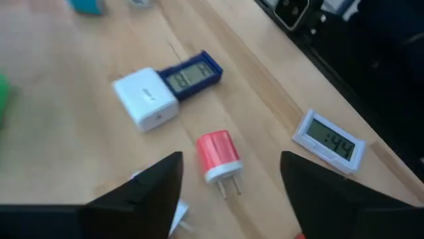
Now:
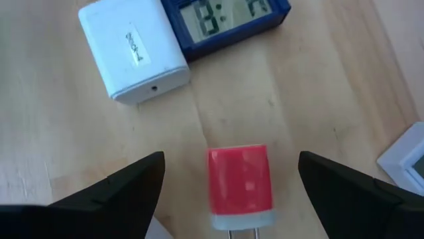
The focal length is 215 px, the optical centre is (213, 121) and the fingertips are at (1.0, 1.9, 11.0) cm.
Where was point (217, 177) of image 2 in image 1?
[205, 146]
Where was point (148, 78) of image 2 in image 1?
[159, 107]
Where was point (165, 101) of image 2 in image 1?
[165, 128]
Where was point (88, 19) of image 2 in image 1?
[120, 85]
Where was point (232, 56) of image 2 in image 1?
[199, 100]
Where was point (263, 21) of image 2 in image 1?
[210, 78]
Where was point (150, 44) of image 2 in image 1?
[157, 92]
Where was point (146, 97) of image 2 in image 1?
[156, 124]
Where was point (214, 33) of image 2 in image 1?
[186, 86]
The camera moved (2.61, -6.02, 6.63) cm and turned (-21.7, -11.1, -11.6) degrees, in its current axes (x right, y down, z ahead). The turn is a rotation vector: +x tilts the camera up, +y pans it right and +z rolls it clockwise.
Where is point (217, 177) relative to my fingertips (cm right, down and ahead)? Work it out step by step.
Same point in image 1: (205, 146)
Lens distortion: small
Corrected for the turn = (205, 146) rotated by (21.7, 11.1, 11.6) degrees = (251, 65)
Disparity in y = 65 − 177 = -112 px
Pixels from centre = 65 − 121 = -56 px
Depth = (focal length × move down − pixels from centre × move ahead) ÷ disparity = (215 × (-6.02) − (-56) × 6.63) ÷ (-112) = (-1294.3 − (-371.28)) ÷ (-112) = -923.02 ÷ (-112) = 8.2 cm
Right of the camera = (x − centre x) × depth ÷ focal length = (217 − 213) × 8.2 ÷ 215 = 0.2 cm
Down from the camera = (y − centre y) × depth ÷ focal length = (177 − 121) × 8.2 ÷ 215 = 2.1 cm
From the fingertips = (right, down, depth) − fingertips = (0.2, 2.1, 8.2) − (1.0, 1.9, 11.0) = (-0.8, 0.2, -2.8) cm
Between the fingers? maybe
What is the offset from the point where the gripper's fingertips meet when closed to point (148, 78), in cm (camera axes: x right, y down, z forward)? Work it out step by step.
Same point in image 1: (159, 107)
Lens distortion: small
Corrected for the turn = (159, 107) rotated by (21.7, 11.1, 11.6) degrees = (211, 13)
Disparity in y = 13 − 78 = -65 px
Pixels from centre = 13 − 121 = -108 px
Depth = (focal length × move down − pixels from centre × move ahead) ÷ disparity = (215 × (-6.02) − (-108) × 6.63) ÷ (-65) = (-1294.3 − (-716.04)) ÷ (-65) = -578.26 ÷ (-65) = 8.9 cm
Right of the camera = (x − centre x) × depth ÷ focal length = (148 − 213) × 8.9 ÷ 215 = -2.7 cm
Down from the camera = (y − centre y) × depth ÷ focal length = (78 − 121) × 8.9 ÷ 215 = -1.8 cm
From the fingertips = (right, down, depth) − fingertips = (-2.7, -1.8, 8.9) − (1.0, 1.9, 11.0) = (-3.7, -3.7, -2.1) cm
Between the fingers? no
